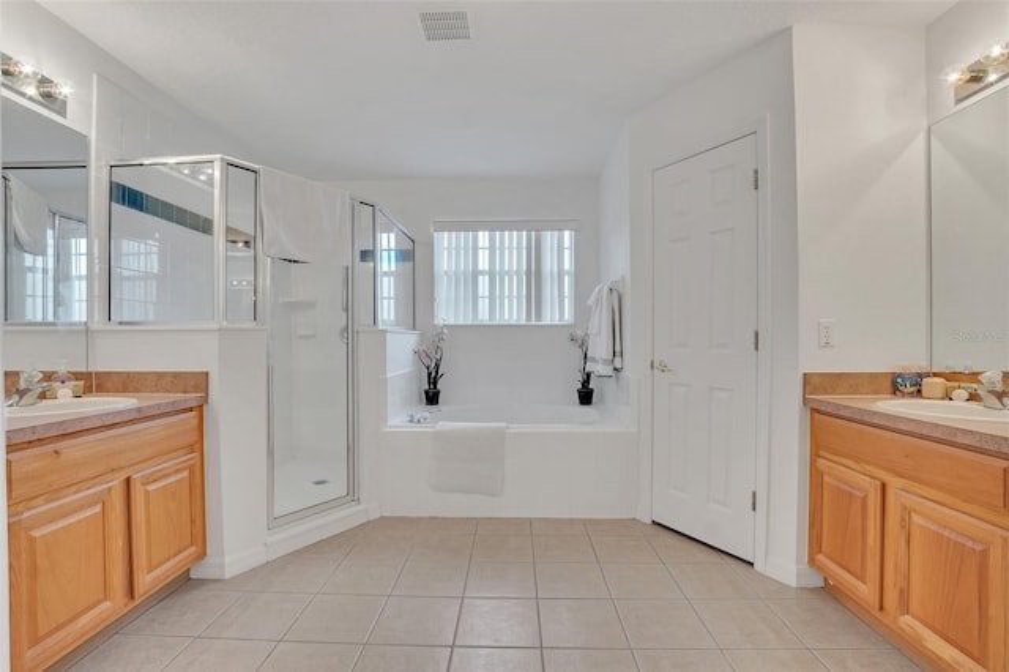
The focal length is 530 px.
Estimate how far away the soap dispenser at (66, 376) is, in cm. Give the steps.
Edges: (65, 358), (65, 398)
Actual span ≈ 16.3 cm
Span in the image = 398 - 358 = 40 px
Depth = focal length * actual span / span in the image = 530 * 16.3 / 40 = 216.0 cm
